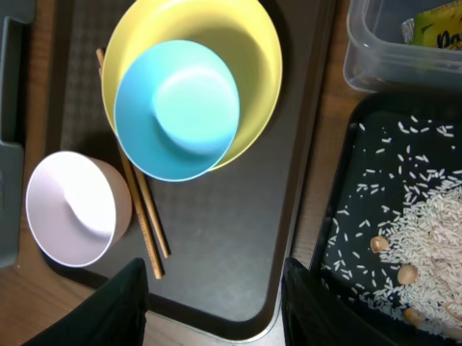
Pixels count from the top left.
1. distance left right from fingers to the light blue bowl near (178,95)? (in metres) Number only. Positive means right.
-0.03
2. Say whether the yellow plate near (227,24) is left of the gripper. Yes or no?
no
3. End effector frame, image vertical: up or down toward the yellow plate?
up
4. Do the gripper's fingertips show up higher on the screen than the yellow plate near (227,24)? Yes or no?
no
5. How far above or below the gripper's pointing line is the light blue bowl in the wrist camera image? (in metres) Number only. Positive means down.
-0.01
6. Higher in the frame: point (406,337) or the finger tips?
the finger tips
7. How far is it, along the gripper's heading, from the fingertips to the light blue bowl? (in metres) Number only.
0.24
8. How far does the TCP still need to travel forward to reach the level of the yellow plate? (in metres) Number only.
0.25
